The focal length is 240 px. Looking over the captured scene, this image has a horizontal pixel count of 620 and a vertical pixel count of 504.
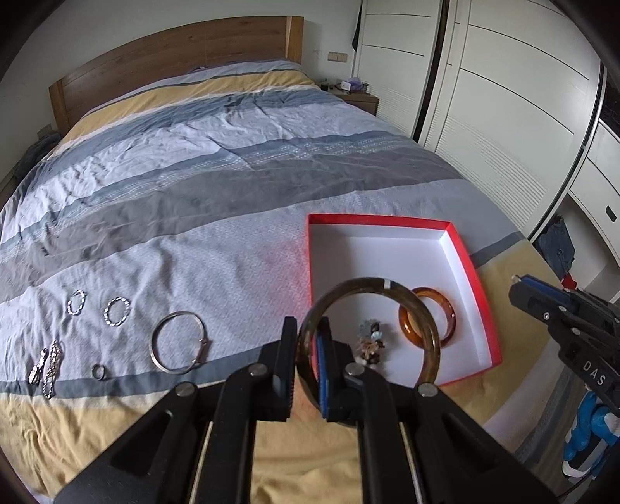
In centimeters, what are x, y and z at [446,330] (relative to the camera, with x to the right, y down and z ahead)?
(16.2, 8.1, 23.4)

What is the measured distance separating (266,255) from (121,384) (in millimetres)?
232

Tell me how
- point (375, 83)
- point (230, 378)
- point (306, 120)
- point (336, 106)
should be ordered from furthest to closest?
point (375, 83) > point (336, 106) > point (306, 120) > point (230, 378)

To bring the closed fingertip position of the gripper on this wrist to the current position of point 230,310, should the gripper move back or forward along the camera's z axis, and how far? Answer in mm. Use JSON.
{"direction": "forward", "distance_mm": 108}

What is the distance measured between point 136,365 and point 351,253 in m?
0.285

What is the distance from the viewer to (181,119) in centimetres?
64.7

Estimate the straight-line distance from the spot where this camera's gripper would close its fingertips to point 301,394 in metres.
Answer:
0.105

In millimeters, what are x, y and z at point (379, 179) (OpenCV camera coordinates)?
(134, -151, 410)

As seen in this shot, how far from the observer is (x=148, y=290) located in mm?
242

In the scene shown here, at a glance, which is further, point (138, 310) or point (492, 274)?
point (492, 274)

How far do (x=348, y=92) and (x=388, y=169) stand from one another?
140.7 centimetres

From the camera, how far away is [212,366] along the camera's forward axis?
202 millimetres

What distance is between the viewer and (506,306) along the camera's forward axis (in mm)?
250

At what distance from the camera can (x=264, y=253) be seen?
0.937 ft

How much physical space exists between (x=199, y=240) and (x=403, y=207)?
0.315 metres

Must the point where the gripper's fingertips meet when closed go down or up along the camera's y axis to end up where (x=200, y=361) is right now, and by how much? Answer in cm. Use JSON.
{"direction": "down", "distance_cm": 6.4}

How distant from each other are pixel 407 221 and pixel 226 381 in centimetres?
29.3

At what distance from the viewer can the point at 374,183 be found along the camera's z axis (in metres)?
0.398

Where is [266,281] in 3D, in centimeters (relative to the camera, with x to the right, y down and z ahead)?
(-4.6, 2.3, 26.3)

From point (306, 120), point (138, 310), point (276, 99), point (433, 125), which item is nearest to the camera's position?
point (138, 310)

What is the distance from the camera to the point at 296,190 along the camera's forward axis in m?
0.368

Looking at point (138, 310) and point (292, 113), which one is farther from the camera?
point (292, 113)

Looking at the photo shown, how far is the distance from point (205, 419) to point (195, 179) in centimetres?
42.3

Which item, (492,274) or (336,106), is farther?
(336,106)

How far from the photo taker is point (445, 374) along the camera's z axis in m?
0.206

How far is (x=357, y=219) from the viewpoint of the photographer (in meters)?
0.290

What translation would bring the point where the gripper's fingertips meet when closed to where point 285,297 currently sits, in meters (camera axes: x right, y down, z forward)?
(-0.022, 0.004, 0.123)
